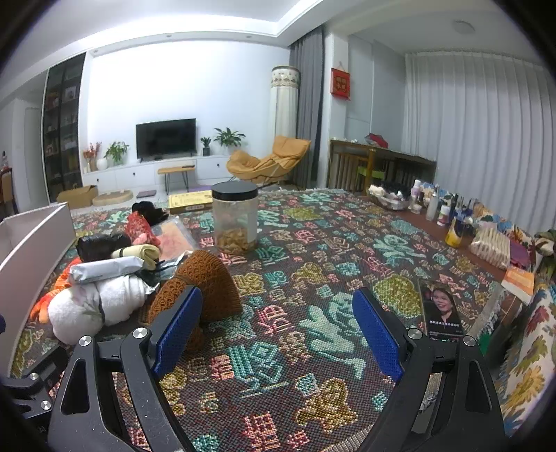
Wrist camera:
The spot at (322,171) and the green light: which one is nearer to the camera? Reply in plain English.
There isn't a green light in this view.

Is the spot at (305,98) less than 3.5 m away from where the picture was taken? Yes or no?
yes

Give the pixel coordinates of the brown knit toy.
(205,282)

